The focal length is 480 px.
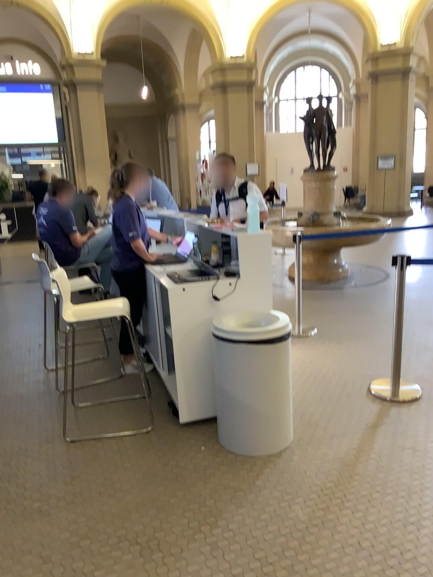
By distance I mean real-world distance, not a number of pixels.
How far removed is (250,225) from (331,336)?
6.15 feet

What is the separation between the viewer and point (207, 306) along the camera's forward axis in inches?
116

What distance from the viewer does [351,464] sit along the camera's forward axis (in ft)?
8.28

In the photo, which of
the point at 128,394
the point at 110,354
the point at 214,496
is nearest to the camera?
the point at 214,496

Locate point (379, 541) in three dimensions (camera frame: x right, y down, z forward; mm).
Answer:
(681, 1072, 2021)

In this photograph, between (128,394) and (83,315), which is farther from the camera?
(128,394)

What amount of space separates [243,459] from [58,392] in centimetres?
164

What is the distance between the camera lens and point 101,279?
441cm

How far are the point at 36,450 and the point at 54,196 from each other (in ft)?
8.06

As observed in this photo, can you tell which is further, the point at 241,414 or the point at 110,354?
the point at 110,354

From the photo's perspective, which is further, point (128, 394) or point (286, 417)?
point (128, 394)

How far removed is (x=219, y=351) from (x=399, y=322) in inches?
51.5

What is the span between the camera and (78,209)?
4879 mm

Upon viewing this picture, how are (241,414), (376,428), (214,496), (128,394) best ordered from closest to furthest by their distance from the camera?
(214,496)
(241,414)
(376,428)
(128,394)

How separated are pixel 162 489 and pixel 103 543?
1.38 feet

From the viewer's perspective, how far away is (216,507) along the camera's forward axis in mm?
2260

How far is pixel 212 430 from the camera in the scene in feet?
9.63

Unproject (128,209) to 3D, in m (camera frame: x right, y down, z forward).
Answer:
(-0.64, -0.56, 3.46)

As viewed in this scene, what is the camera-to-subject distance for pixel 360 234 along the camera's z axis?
483cm

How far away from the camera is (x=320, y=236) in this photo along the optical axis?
4703 millimetres

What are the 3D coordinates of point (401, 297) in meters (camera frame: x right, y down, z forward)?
(1.21, 0.07, 3.16)

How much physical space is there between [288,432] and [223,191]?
221 centimetres

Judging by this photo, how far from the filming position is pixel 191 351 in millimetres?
2938
